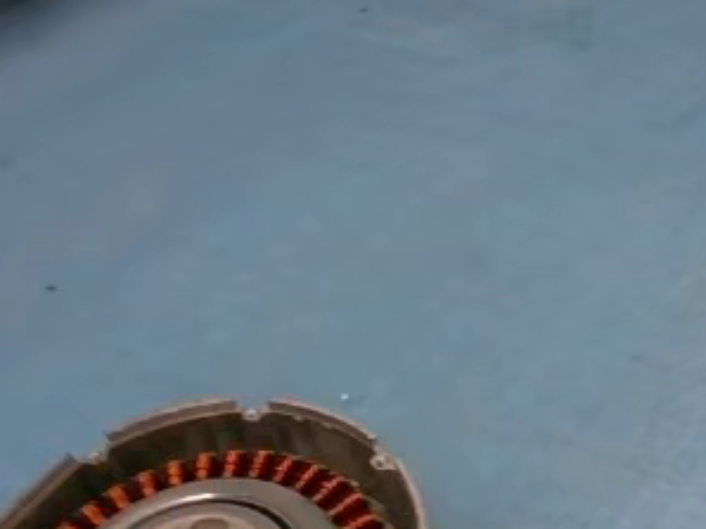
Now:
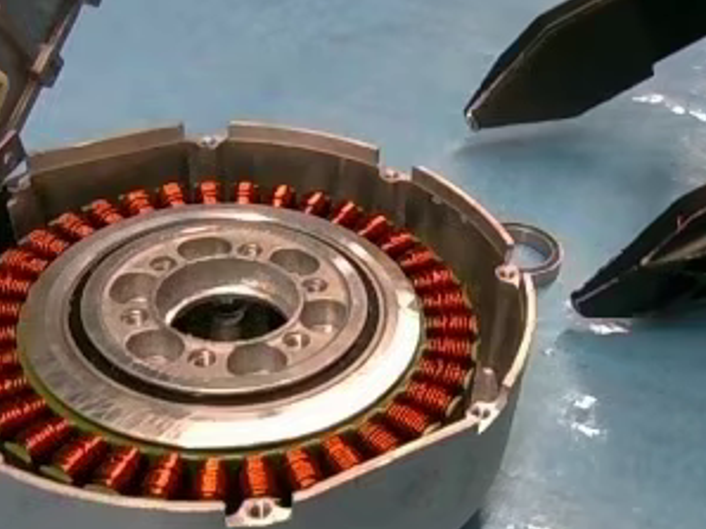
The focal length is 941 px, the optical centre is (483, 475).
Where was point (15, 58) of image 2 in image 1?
moved
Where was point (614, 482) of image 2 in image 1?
out of view
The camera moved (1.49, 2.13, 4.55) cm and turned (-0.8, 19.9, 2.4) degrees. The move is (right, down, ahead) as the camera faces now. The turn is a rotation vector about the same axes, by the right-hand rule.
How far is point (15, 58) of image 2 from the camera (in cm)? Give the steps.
Match in image 1: it moved, so can't triangulate
Estimated depth ~ 13.8 cm
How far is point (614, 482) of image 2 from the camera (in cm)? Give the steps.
Match in image 1: out of view, so can't triangulate
Estimated depth ~ 17.0 cm
